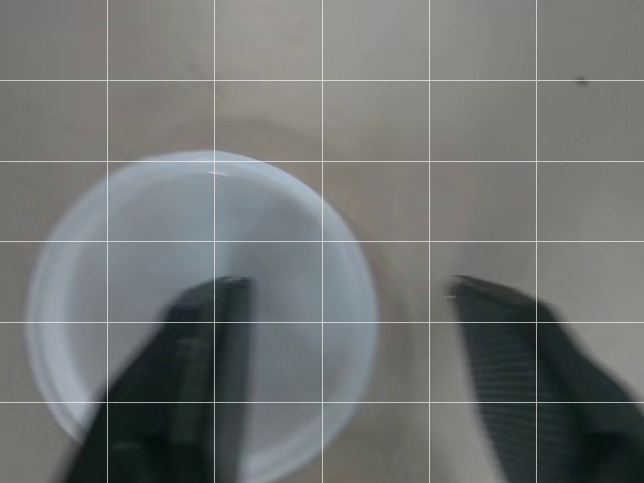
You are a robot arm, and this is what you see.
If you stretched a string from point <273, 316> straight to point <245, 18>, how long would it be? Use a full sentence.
The estimated distance from point <245, 18> to point <273, 316> is 6.3 centimeters.
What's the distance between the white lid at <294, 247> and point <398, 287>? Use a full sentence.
distance from the white lid at <294, 247> to point <398, 287> is roughly 2.3 centimeters
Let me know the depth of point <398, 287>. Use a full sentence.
Point <398, 287> sits 9.7 centimeters from the camera.
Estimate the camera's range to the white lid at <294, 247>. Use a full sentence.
Along the camera's viewing axis, the white lid at <294, 247> is 9.6 centimeters out.
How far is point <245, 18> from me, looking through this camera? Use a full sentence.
In camera coordinates, point <245, 18> has a depth of 9.7 centimeters.
